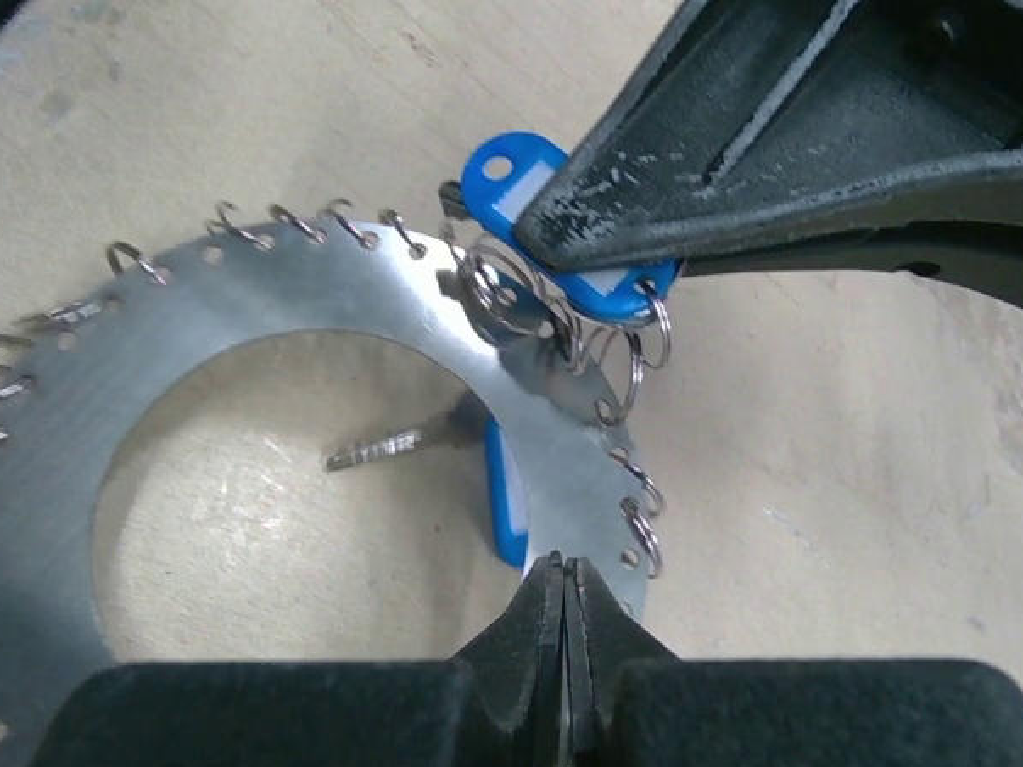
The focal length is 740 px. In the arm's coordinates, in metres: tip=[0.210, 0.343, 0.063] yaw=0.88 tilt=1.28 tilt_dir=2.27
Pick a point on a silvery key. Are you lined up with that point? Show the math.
Silvery key: at (387, 448)
Spot straight below the gripper: (456, 592)
Offset right in the image ≈ -0.021 m
Offset up in the image ≈ 0.035 m
Image right, in the arm's axes = (cos(yaw), sin(yaw)) = (cos(0.88), sin(0.88)) = (0.637, 0.771)
Image up, in the arm's axes = (-sin(yaw), cos(yaw)) = (-0.771, 0.637)
Move = offset right × image right + offset up × image up = -0.021 × (0.637, 0.771) + 0.035 × (-0.771, 0.637) = (-0.040, 0.006) m
New position = tip + move = (0.210, 0.343) + (-0.040, 0.006) = (0.170, 0.349) m
Length of the move = √((-0.040)² + 0.006²) = 0.040 m
Lined up (within 0.02 m)? 0.040 ≥ 0.02, so no
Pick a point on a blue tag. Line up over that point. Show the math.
Blue tag: at (506, 501)
Spot straight below the gripper: (456, 592)
Offset right in the image ≈ 0.008 m
Offset up in the image ≈ 0.022 m
Image right, in the arm's axes = (cos(yaw), sin(yaw)) = (cos(0.88), sin(0.88)) = (0.637, 0.771)
Image up, in the arm's axes = (-sin(yaw), cos(yaw)) = (-0.771, 0.637)
Move = offset right × image right + offset up × image up = 0.008 × (0.637, 0.771) + 0.022 × (-0.771, 0.637) = (-0.012, 0.020) m
New position = tip + move = (0.210, 0.343) + (-0.012, 0.020) = (0.198, 0.363) m
Length of the move = √((-0.012)² + 0.020²) = 0.023 m
Lined up before the move (within 0.02 m)? 0.023 ≥ 0.02, so no
